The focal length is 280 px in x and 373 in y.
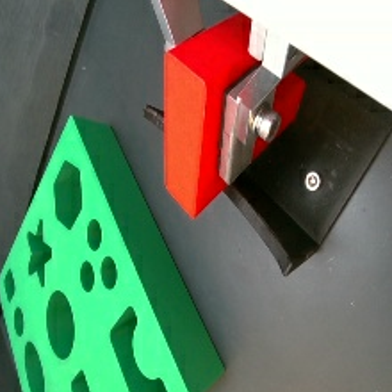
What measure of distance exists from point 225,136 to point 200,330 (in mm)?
152

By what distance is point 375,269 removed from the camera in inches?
6.95

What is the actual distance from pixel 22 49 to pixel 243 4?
1.162ft

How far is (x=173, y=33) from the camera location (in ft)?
0.437

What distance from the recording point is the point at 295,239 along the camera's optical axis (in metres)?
0.168

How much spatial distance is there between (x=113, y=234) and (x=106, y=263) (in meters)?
0.025

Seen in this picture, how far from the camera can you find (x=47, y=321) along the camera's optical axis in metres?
0.300

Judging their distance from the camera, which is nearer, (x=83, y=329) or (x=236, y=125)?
(x=236, y=125)

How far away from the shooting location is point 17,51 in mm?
340

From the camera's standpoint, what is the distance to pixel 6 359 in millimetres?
444

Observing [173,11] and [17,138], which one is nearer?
[173,11]

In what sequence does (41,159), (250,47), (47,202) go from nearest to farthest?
1. (250,47)
2. (47,202)
3. (41,159)

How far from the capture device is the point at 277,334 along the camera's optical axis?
0.210m

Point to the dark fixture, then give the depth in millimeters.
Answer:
(311, 181), 190 millimeters

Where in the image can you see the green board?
[97,291]

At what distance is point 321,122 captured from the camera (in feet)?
0.620

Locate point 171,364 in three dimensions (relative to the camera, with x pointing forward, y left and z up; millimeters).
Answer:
(203, 18, -93)

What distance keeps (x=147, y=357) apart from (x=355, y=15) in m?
0.212

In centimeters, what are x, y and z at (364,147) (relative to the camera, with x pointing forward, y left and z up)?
(17.5, -10.6, 2.3)
